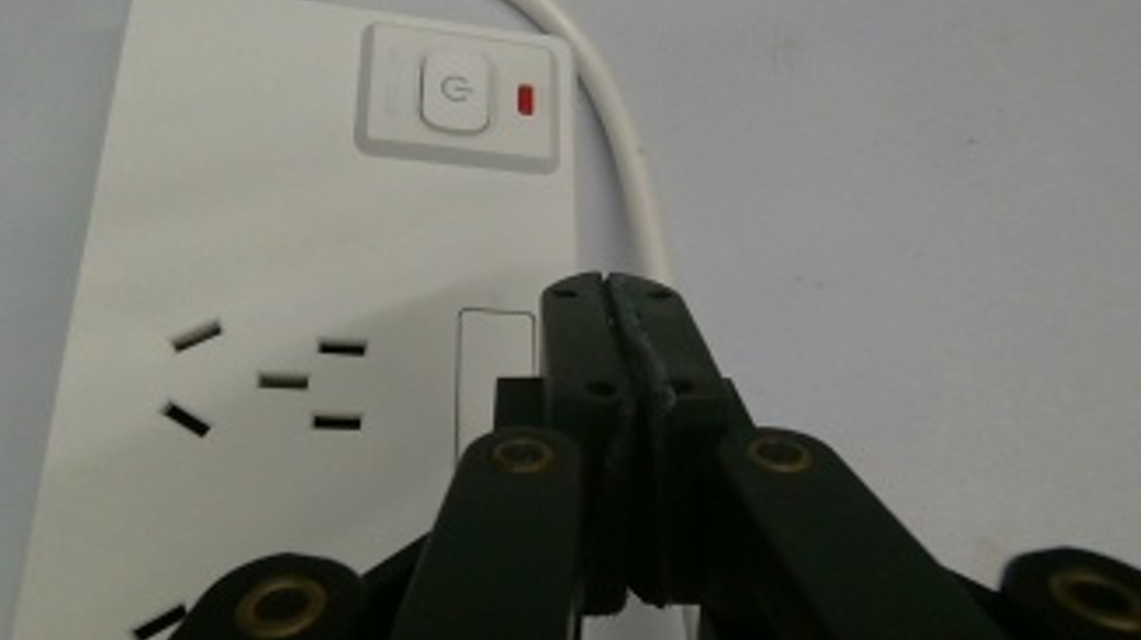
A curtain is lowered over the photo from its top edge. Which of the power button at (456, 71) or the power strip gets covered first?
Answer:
The power button.
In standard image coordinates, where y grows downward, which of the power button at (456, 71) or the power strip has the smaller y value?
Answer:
The power button.
